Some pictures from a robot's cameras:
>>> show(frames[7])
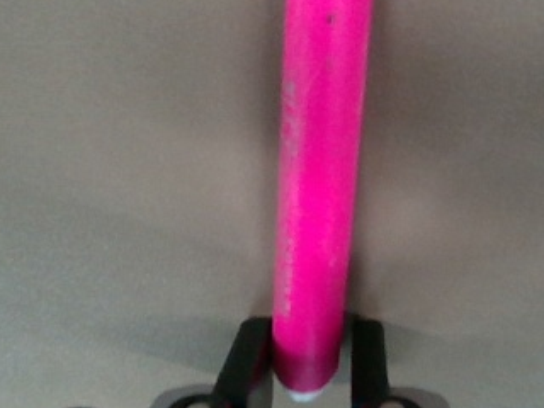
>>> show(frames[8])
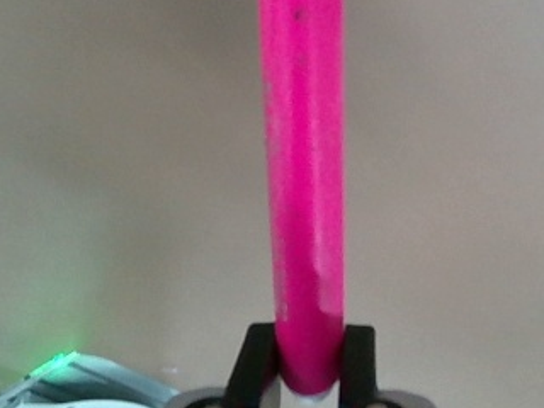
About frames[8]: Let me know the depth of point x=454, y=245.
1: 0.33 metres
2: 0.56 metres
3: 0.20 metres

2

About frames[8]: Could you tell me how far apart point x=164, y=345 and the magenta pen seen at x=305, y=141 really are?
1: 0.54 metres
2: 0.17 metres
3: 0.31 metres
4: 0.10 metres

1

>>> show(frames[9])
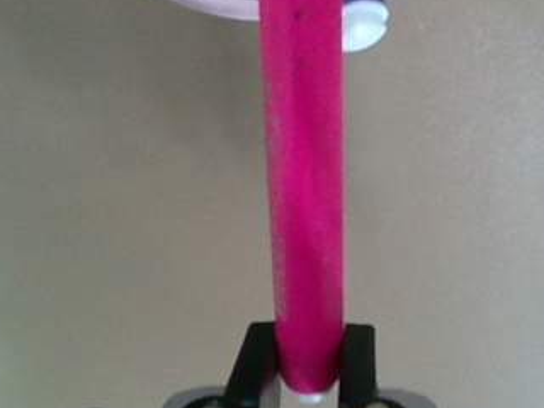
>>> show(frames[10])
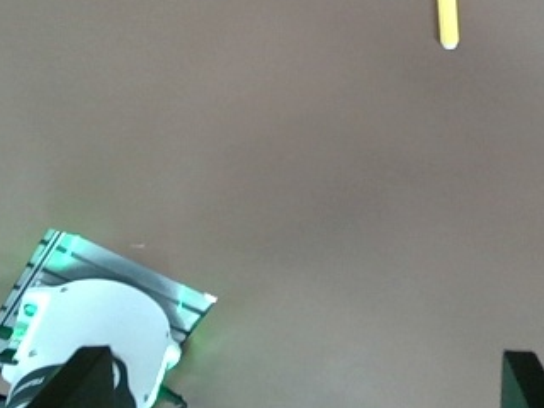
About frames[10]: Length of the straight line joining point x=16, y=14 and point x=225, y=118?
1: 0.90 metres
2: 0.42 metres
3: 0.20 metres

3

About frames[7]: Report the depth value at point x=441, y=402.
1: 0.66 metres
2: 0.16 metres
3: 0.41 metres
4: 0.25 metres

2

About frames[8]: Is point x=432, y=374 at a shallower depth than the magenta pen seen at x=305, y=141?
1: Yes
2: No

2

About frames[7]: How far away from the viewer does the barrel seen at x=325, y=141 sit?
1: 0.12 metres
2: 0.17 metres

1

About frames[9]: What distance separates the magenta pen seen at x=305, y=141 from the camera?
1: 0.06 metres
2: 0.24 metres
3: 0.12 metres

3

